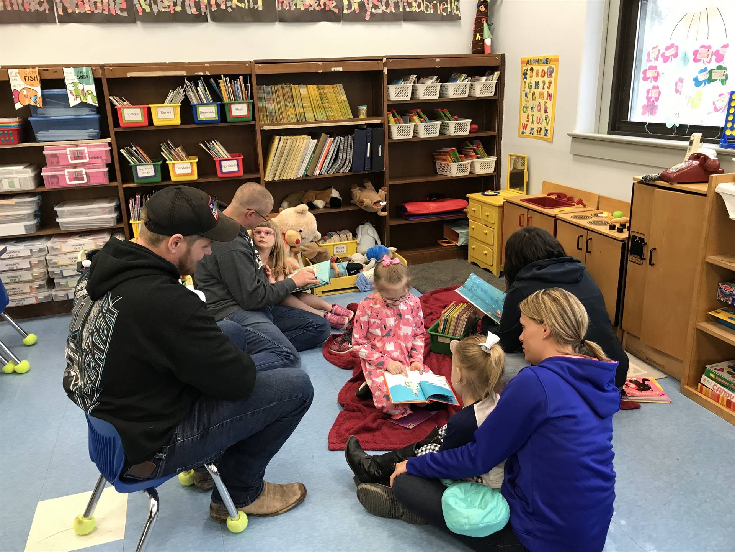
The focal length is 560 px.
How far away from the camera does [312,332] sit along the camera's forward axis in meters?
3.38

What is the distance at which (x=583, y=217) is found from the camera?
12.1 feet

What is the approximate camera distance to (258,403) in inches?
69.9

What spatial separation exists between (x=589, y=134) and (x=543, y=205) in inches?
22.4

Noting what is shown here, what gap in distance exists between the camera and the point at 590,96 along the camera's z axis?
13.2ft

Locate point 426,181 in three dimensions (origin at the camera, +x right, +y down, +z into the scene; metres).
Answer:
(0.53, -0.85, 5.06)

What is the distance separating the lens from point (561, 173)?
171 inches

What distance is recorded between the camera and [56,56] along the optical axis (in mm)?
3955

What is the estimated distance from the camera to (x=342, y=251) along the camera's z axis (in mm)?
4668

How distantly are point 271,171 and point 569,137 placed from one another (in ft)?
7.42

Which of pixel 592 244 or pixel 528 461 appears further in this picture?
pixel 592 244

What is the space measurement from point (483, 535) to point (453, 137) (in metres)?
3.72

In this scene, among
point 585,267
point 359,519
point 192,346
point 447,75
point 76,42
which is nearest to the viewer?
point 192,346

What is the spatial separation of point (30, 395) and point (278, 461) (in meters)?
1.55

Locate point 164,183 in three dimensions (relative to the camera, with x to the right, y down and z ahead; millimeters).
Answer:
(-1530, -695, 4262)

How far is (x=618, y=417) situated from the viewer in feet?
8.50

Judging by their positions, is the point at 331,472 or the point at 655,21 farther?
the point at 655,21

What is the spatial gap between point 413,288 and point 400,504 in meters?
2.49

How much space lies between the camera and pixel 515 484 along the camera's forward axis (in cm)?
165

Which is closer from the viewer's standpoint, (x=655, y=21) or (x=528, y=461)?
(x=528, y=461)

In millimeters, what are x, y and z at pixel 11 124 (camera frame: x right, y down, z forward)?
(-2378, -1014, 3773)

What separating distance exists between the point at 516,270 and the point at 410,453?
3.52 ft

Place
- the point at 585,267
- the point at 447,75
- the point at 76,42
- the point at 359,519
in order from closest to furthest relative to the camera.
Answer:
1. the point at 359,519
2. the point at 585,267
3. the point at 76,42
4. the point at 447,75
